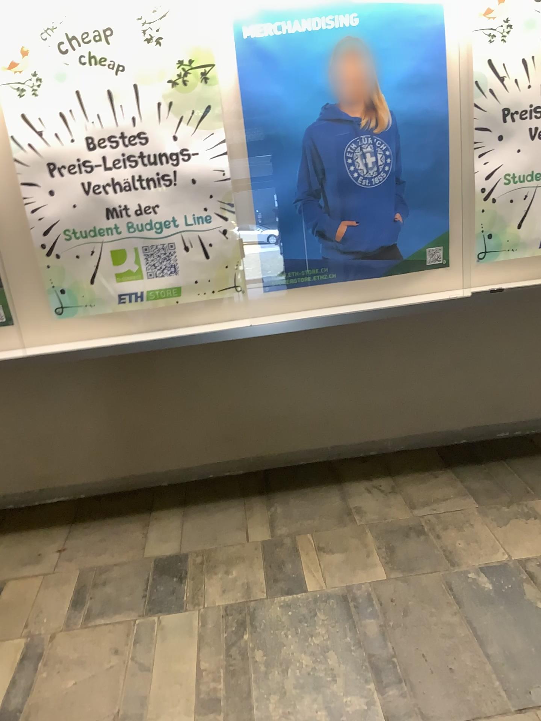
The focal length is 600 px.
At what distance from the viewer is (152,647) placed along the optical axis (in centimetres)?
195

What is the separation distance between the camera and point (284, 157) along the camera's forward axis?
8.18 feet

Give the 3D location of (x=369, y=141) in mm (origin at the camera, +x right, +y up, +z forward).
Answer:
(415, 879, 2500)

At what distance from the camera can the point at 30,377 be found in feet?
8.96

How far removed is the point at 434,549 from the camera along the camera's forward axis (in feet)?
7.37

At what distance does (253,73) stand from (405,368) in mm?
1468

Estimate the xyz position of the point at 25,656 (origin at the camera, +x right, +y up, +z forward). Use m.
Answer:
(-0.81, -1.00, 1.99)

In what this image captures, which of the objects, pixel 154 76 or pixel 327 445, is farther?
pixel 327 445

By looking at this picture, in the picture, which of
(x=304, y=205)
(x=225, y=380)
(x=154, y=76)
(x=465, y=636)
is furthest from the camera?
(x=225, y=380)

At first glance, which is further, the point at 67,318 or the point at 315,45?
the point at 67,318

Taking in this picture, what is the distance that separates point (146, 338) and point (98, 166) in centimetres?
72

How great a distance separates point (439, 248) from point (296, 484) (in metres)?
1.26

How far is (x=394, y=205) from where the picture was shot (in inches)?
102

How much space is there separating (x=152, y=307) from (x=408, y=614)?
1585mm

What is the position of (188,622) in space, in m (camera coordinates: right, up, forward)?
(-0.27, -0.92, 2.04)

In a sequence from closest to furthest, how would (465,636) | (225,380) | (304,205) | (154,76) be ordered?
(465,636)
(154,76)
(304,205)
(225,380)

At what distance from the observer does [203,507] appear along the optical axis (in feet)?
8.89

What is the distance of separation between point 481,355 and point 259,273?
45.3 inches

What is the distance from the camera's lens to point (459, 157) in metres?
2.56

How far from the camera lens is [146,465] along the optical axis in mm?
2910

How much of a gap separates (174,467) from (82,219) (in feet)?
4.04

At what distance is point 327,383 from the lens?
113 inches

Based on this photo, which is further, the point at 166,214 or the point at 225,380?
the point at 225,380
